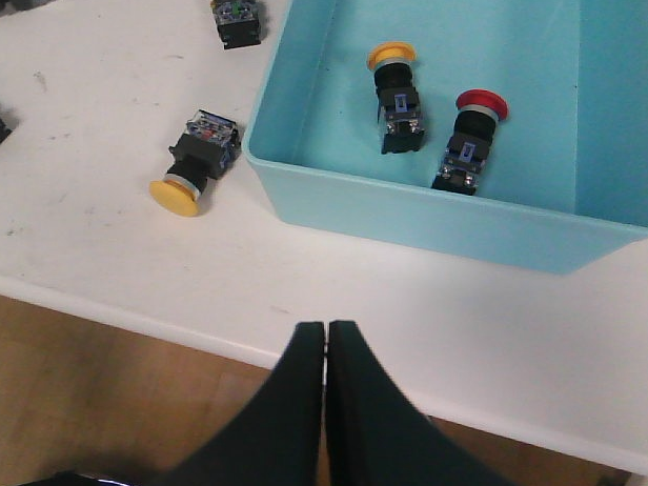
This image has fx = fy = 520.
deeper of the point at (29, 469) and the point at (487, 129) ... the point at (29, 469)
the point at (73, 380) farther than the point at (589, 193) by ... 0.701 m
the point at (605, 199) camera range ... 0.346 m
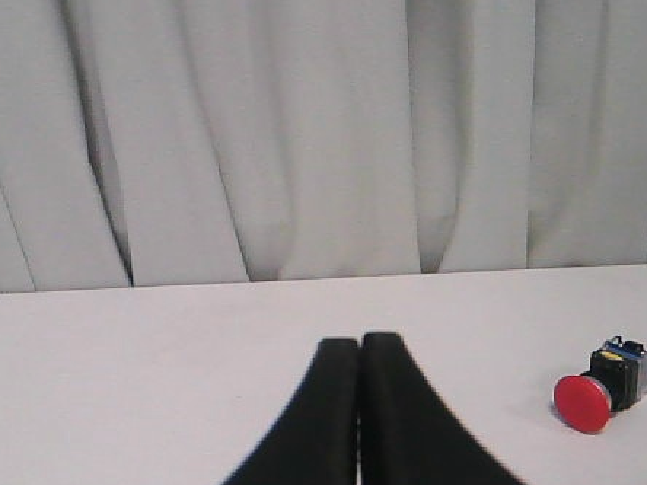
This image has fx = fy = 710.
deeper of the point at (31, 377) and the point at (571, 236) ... the point at (571, 236)
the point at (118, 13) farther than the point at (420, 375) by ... 0.493 m
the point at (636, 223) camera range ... 0.685 m
